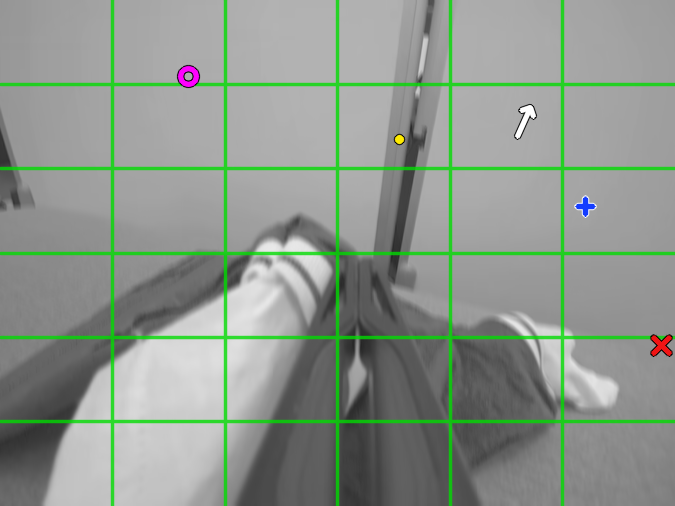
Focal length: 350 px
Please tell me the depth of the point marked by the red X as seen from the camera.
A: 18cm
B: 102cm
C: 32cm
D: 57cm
D: 57cm

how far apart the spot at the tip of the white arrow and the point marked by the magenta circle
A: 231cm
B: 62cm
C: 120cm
B: 62cm

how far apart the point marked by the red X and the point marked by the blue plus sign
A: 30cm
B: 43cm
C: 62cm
A: 30cm

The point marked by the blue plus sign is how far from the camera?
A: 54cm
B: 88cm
A: 54cm

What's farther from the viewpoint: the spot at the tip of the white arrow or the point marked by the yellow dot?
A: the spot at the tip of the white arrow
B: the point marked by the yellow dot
B: the point marked by the yellow dot

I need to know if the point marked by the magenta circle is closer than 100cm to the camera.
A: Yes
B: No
A: Yes

